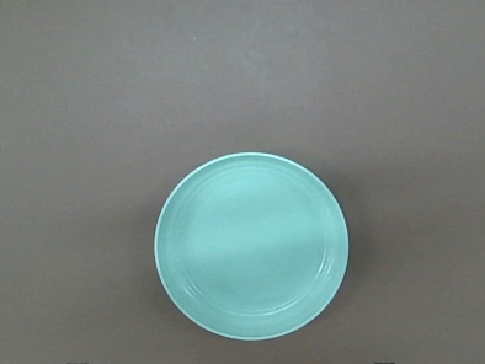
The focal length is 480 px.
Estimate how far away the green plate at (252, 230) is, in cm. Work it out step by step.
Actual span ~ 19.8 cm
Edge pixels: (155, 245), (347, 245)
Apparent span = 347 - 155 = 192 px
Depth = focal length * actual span / apparent span = 480 * 19.8 / 192 = 49.5 cm
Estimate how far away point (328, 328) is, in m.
0.528
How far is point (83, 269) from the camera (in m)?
0.516
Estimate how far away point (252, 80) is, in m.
0.486
